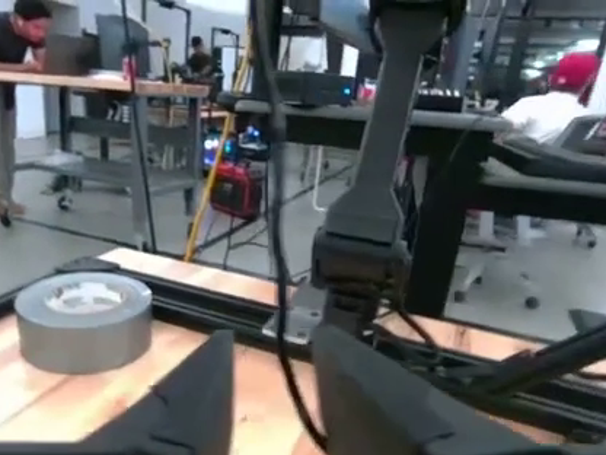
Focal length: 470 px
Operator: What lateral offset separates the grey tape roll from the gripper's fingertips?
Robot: Left: 16.3 centimetres
